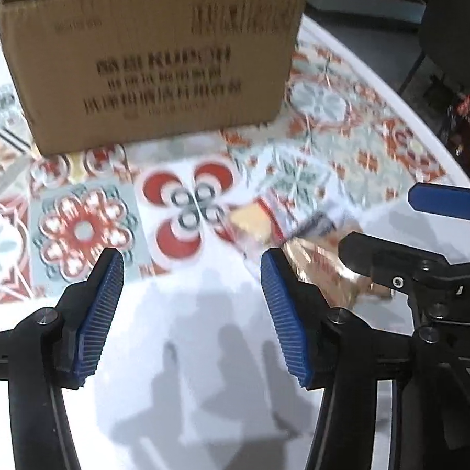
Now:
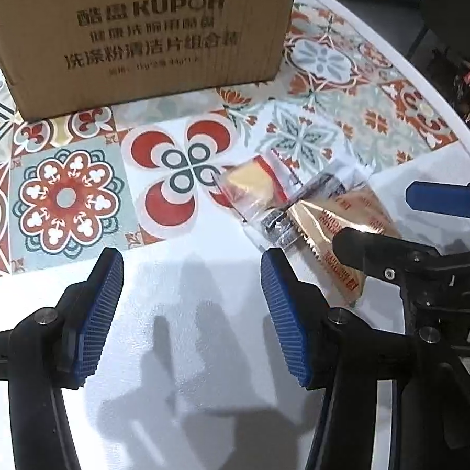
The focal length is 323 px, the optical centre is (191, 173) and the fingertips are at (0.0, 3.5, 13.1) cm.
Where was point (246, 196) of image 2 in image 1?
[246, 233]
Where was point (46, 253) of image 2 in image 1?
[66, 281]
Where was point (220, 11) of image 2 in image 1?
[226, 63]
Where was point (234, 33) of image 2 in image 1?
[238, 82]
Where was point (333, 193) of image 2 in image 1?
[324, 231]
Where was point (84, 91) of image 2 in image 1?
[99, 131]
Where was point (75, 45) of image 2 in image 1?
[94, 91]
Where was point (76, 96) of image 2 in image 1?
[91, 135]
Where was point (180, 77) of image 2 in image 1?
[188, 120]
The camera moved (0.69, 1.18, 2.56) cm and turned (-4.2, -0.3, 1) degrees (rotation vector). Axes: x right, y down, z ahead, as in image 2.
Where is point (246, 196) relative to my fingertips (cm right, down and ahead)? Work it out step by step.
Match in image 1: (246, 233)
Lens distortion: too large to triangulate
Depth by eye ≈ 20.7 cm
Right of the camera = (x − centre x) × depth ÷ focal length = (246 − 191) × 20.7 ÷ 323 = 3.5 cm
Down from the camera = (y − centre y) × depth ÷ focal length = (196 − 173) × 20.7 ÷ 323 = 1.5 cm
Offset = (right, down, depth) − fingertips = (3.5, 1.5, 20.7) − (0.0, 3.5, 13.1) = (3.5, -2.0, 7.6) cm
Between the fingers? no
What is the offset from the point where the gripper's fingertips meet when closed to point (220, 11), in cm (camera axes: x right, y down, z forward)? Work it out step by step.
Match in image 1: (226, 63)
Lens distortion: too large to triangulate
Depth by eye ≈ 21.3 cm
Right of the camera ≈ 2.1 cm
Down from the camera ≈ -11.8 cm
Offset = (right, down, depth) − fingertips = (2.1, -11.8, 21.3) − (0.0, 3.5, 13.1) = (2.1, -15.3, 8.2) cm
Between the fingers? no
